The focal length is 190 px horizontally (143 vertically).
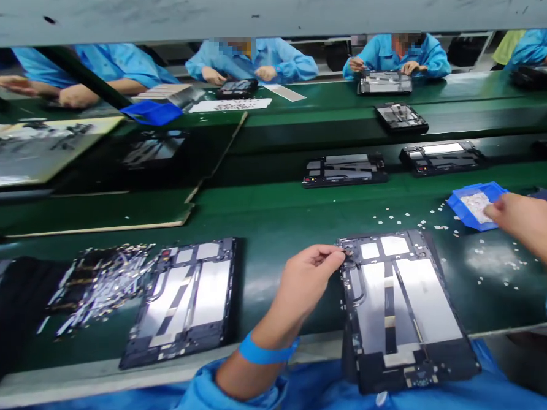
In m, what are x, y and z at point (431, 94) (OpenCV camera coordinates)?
(0.729, -0.747, 0.727)

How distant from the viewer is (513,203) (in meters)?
0.179

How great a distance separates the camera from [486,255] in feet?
0.930

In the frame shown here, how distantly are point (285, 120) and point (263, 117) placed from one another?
0.324 ft

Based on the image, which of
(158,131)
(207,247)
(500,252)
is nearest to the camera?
(500,252)

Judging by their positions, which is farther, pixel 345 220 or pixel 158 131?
pixel 158 131

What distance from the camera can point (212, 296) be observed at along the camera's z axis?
466mm

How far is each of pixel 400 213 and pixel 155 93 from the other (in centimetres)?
120.2

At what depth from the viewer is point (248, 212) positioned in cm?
59.4

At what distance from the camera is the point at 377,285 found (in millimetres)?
273

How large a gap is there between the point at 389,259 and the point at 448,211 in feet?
0.893

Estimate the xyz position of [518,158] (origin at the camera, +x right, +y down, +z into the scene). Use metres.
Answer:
(0.722, -0.193, 0.349)

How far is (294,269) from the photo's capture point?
0.966ft

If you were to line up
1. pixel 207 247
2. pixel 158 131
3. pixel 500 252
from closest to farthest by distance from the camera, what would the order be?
1. pixel 500 252
2. pixel 207 247
3. pixel 158 131

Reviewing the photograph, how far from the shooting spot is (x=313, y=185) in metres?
0.565

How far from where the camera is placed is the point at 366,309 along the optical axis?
262mm

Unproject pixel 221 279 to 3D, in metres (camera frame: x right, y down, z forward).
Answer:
(-0.089, 0.192, 0.478)

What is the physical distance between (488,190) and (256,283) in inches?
25.16

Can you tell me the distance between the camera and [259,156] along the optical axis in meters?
0.850

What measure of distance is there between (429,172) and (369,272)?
1.369 feet

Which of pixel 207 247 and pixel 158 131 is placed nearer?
pixel 207 247

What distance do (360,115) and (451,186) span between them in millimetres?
571
